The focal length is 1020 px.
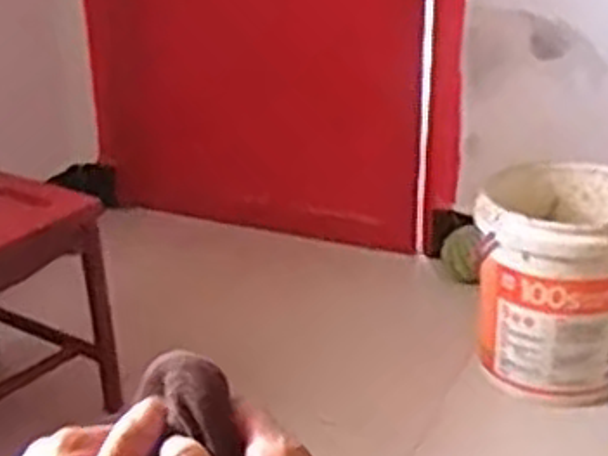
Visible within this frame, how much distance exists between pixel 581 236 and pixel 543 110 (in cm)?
57.5

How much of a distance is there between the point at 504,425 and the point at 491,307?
0.752 feet

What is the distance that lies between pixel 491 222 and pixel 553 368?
0.983 feet

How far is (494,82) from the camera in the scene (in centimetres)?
229.8

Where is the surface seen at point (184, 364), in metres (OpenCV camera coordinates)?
(-0.058, 0.066, 0.487)

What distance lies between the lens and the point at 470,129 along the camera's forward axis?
2.33 metres

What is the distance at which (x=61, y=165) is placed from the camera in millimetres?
2836

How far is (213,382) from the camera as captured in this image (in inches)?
18.86

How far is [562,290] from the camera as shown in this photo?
184.7 centimetres

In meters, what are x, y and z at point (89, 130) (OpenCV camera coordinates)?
(-0.595, -0.268, 2.802)

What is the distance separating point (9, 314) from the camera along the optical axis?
7.041 feet

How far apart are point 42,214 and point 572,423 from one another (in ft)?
3.43

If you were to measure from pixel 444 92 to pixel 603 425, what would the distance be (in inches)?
35.56

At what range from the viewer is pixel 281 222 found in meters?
2.88

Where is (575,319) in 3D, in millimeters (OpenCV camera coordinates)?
(479, 166, 1872)

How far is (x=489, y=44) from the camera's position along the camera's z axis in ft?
7.44

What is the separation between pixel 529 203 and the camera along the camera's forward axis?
210.0 centimetres
